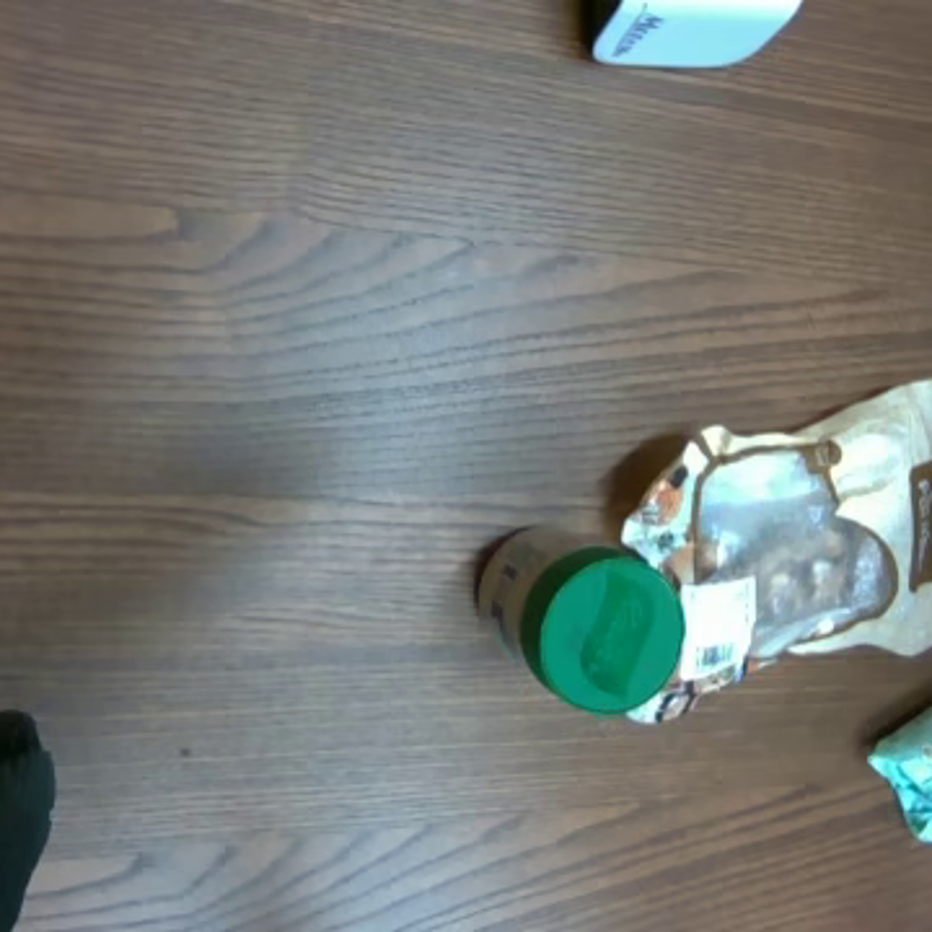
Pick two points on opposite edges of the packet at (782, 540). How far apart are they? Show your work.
Real size ≈ 12.3 cm
Edge pixels: (759, 435), (806, 650)
Apparent size = √((806 − 759)² + (650 − 435)²) = 220 px
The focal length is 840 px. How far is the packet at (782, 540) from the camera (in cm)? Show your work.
Depth = focal length × real size / apparent size = 840 × 12.3 / 220 = 47.0 cm
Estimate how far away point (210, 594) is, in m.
0.373
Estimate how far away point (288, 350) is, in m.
0.374
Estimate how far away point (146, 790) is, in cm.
37.2
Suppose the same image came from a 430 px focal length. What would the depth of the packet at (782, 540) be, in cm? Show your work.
Depth = focal length × real size / apparent size = 430 × 12.3 / 220 = 24.0 cm
